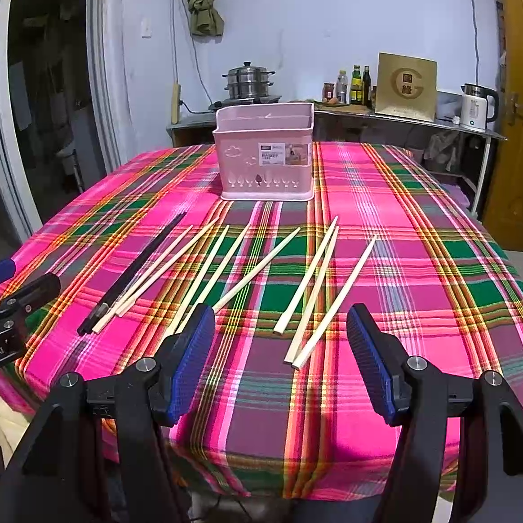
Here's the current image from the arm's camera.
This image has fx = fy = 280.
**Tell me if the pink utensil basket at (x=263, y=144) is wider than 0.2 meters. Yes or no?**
No.

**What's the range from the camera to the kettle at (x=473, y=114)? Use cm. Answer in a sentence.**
The estimated depth of the kettle at (x=473, y=114) from the camera is 99.2 centimeters.

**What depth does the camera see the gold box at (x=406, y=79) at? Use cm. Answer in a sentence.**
The gold box at (x=406, y=79) sits 102.2 centimeters from the camera.

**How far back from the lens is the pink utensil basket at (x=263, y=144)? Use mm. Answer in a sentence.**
Relative to the camera, the pink utensil basket at (x=263, y=144) sits at a depth of 375 millimeters.

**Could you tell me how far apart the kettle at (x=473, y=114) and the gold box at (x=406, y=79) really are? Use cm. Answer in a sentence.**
The vector from the kettle at (x=473, y=114) to the gold box at (x=406, y=79) has a length of 38.3 centimeters.

